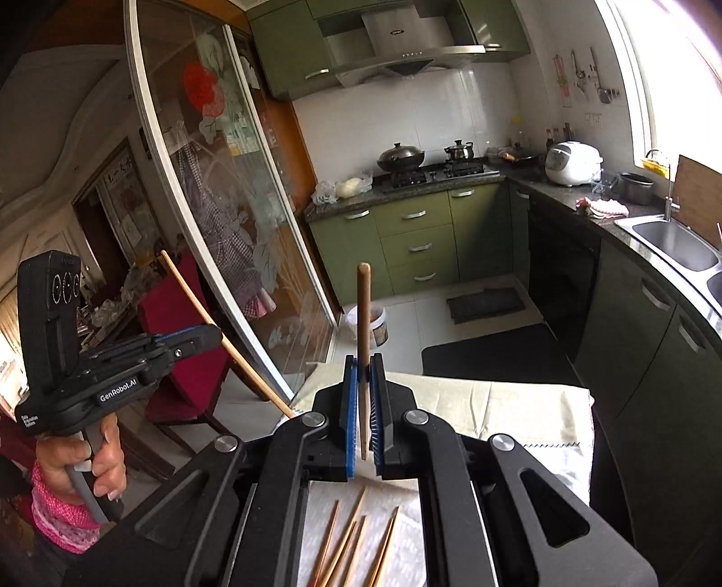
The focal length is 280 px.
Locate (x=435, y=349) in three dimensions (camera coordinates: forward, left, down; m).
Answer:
(1.525, -0.438, 0.293)

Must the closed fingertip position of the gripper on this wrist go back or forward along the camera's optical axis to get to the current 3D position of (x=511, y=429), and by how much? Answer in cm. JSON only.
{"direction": "forward", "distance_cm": 24.8}

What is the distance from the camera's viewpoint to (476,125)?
5.438 feet

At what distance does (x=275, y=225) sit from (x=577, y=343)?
1.560 m

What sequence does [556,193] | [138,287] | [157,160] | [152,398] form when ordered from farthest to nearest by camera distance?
[138,287] → [152,398] → [556,193] → [157,160]

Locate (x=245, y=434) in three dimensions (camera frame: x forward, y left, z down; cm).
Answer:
(136.6, 64.7, 77.9)

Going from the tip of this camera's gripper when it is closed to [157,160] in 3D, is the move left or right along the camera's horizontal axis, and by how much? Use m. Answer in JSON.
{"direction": "left", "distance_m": 0.579}

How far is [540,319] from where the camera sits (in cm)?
140.6

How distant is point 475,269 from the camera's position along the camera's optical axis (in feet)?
5.819

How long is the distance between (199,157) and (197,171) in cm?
6.0

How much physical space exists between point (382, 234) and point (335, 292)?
55.3cm

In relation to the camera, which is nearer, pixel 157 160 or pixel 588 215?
pixel 157 160

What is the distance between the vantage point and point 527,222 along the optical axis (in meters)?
1.283

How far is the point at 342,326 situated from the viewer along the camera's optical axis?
6.424 feet

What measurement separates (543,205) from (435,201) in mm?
659

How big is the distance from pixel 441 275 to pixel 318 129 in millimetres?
1411

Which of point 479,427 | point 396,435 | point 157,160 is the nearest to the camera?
point 396,435

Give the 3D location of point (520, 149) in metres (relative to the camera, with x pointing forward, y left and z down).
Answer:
(1.420, -1.076, -0.986)

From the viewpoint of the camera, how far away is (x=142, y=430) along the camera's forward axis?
60.80 inches

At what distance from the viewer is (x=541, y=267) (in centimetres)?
124.0

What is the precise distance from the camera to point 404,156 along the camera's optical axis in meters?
1.537

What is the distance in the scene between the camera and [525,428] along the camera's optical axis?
36.7 cm

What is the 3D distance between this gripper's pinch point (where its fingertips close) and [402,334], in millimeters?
1641

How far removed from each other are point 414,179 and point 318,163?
2.589 feet

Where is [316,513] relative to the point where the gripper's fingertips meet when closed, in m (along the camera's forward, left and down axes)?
(0.221, 0.070, 0.313)

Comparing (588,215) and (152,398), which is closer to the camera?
(588,215)

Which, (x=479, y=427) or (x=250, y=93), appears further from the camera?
(x=250, y=93)
